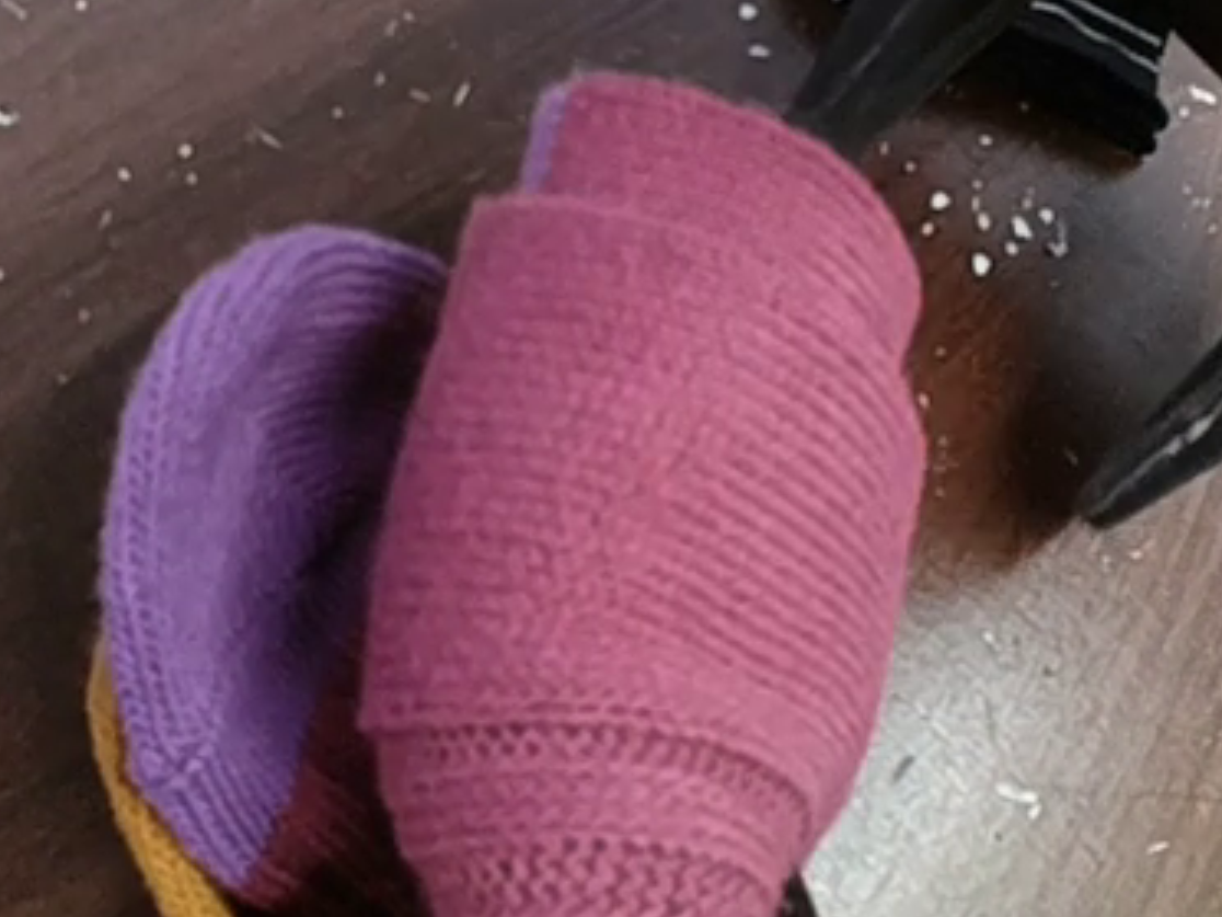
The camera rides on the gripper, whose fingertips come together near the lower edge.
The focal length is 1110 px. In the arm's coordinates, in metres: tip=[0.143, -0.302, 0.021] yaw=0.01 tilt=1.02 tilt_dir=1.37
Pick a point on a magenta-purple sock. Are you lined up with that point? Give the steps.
Magenta-purple sock: pixel (267, 405)
Spot straight below the gripper: (618, 896)
Offset right in the image: about -0.037 m
Offset up in the image: about 0.042 m
Image right, in the arm's axes = (cos(yaw), sin(yaw)) = (cos(0.01), sin(0.01)) = (1.000, 0.010)
Image up, in the arm's axes = (-sin(yaw), cos(yaw)) = (-0.010, 1.000)
Move = offset right * image right + offset up * image up = -0.037 * (1.000, 0.010) + 0.042 * (-0.010, 1.000) = (-0.037, 0.042) m
Target = tip + move = (0.143, -0.302) + (-0.037, 0.042) = (0.106, -0.260) m
Distance to move = sqrt((-0.037)^2 + 0.042^2) = 0.056 m
Lined up (within 0.02 m)? 0.056 >= 0.02, so no
